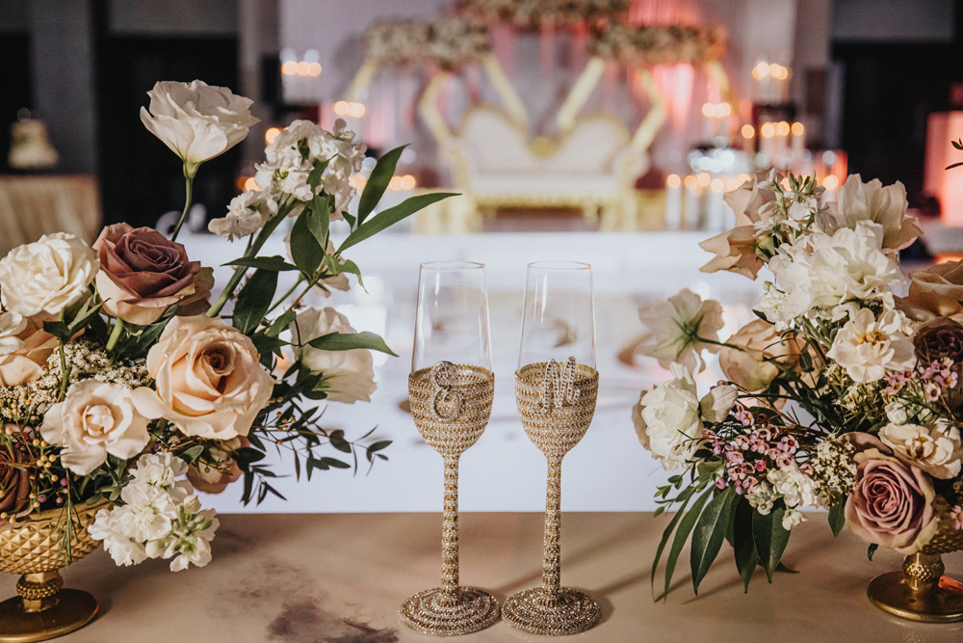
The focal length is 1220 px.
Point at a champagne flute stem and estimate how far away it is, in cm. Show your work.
Position in the image: (451, 530)
Endpoints: (449, 600), (451, 457)
Apparent size = sqrt((451 - 449)^2 + (600 - 457)^2) = 143 px
True size ≈ 9.6 cm
Distance = focal length * true size / apparent size = 1220 * 9.6 / 143 = 81.9 cm
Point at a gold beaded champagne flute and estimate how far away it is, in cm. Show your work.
Position in the image: (557, 423)
Endpoints: (551, 634), (559, 261)
Apparent size = sqrt((559 - 551)^2 + (634 - 261)^2) = 373 px
True size ≈ 24.8 cm
Distance = focal length * true size / apparent size = 1220 * 24.8 / 373 = 81.1 cm
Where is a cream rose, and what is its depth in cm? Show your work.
Position in the image: (205, 379)
Endpoints: (150, 350), (262, 408)
Apparent size = sqrt((262 - 150)^2 + (408 - 350)^2) = 126 px
True size ≈ 7.6 cm
Distance = focal length * true size / apparent size = 1220 * 7.6 / 126 = 73.6 cm
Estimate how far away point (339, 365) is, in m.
0.87
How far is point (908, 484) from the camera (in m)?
0.76
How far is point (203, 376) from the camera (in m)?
0.73
